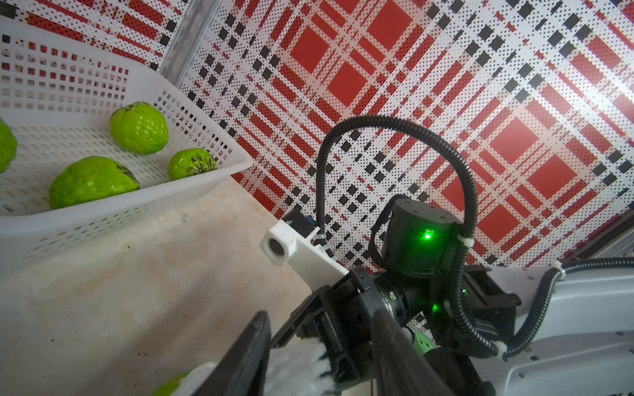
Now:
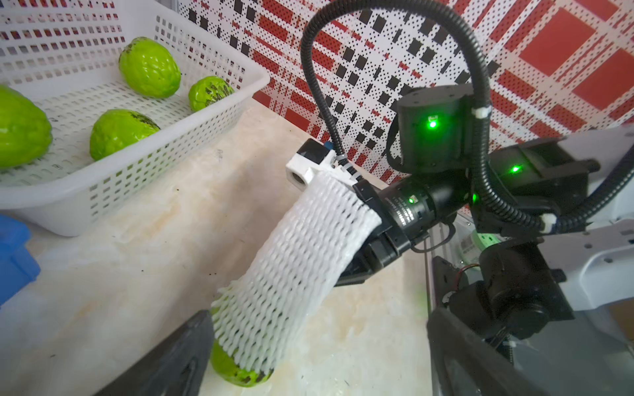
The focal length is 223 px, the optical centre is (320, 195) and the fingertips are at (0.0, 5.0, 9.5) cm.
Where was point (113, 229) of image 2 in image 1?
[34, 281]
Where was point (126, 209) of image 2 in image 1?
[61, 259]
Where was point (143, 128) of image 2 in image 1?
[124, 180]
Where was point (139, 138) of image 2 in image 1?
[116, 188]
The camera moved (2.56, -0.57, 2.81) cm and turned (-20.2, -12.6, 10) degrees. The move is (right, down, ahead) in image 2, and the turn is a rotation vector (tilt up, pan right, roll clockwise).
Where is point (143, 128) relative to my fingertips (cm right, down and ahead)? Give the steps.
In image 1: (124, 180)
Lens distortion: small
Without the rotation = (124, 180) rotated by (20.2, 12.6, -10) degrees = (184, 133)
Parallax in x = 184 - 143 = 41 px
Pixels from centre = 184 - 320 = -136 px
Depth = (focal length · move right - pixels from centre · move ahead) / parallax = (223 · 2.56 - (-136) · 2.81) / 41 = (570.88 - (-382.16)) / 41 = 953.04 / 41 = 23.2 cm
Right of the camera ≈ -18.4 cm
Down from the camera ≈ -6.6 cm
From the fingertips = (right, down, depth) - fingertips = (-18.4, -6.6, 23.2) - (0.0, 5.0, 9.5) = (-18.4, -11.6, 13.7) cm
If I closed now, would that point be between the fingertips? no
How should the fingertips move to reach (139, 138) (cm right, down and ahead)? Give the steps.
In image 1: (116, 188)
Lens distortion: small
Without the rotation = (116, 188) rotated by (20.2, 12.6, -10) degrees = (181, 142)
Parallax in x = 181 - 139 = 42 px
Pixels from centre = 181 - 320 = -139 px
Depth = (focal length · move right - pixels from centre · move ahead) / parallax = (223 · 2.56 - (-139) · 2.81) / 42 = (570.88 - (-390.59)) / 42 = 961.47 / 42 = 22.9 cm
Right of the camera ≈ -18.6 cm
Down from the camera ≈ -5.5 cm
From the fingertips = (right, down, depth) - fingertips = (-18.6, -5.5, 22.9) - (0.0, 5.0, 9.5) = (-18.6, -10.5, 13.4) cm
If I closed now, would that point be between the fingertips? no
